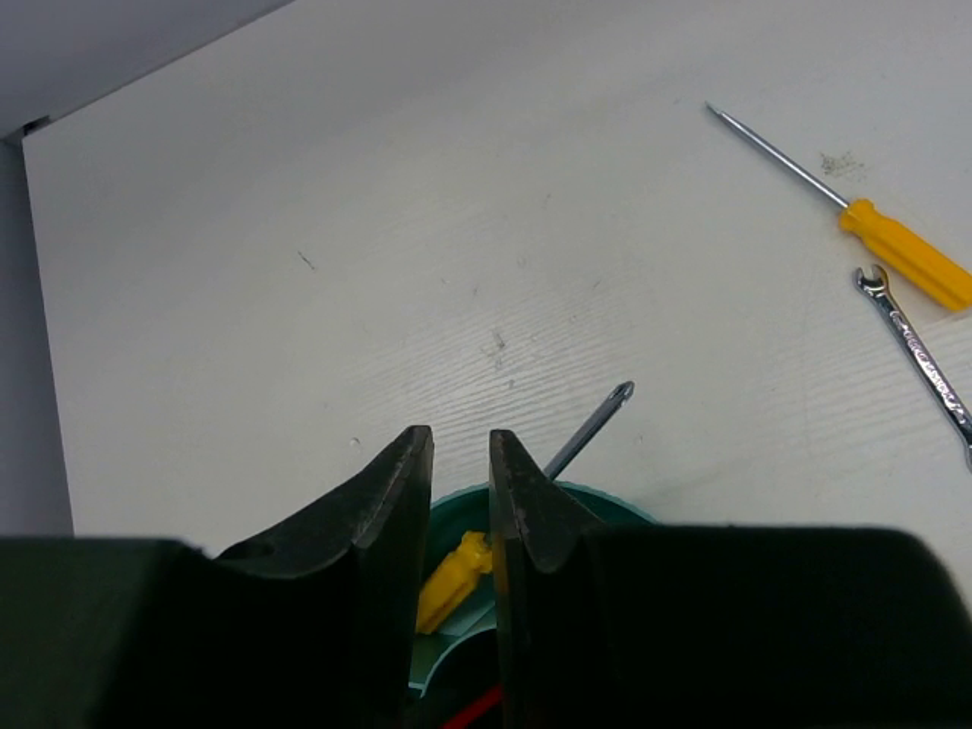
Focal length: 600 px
Q: With x increasing rightward, is the step dx from the image centre to the yellow-handled screwdriver located at (x=930, y=269) positive?
A: yes
Q: To line up the gripper with the yellow-handled screwdriver located at (x=930, y=269), which way, left or right, should the gripper be moved in the camera's view?
A: right
